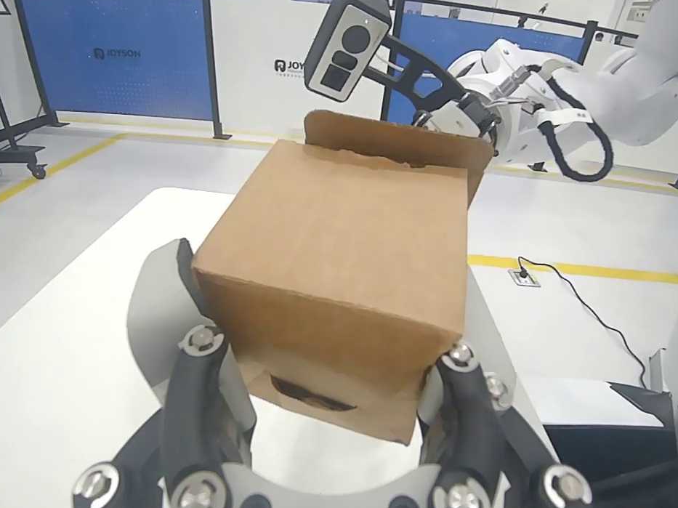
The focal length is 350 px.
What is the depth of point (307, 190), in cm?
11.8
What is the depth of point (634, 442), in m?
0.613
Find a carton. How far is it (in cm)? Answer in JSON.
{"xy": [339, 240], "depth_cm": 10.2}
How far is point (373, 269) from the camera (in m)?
0.096
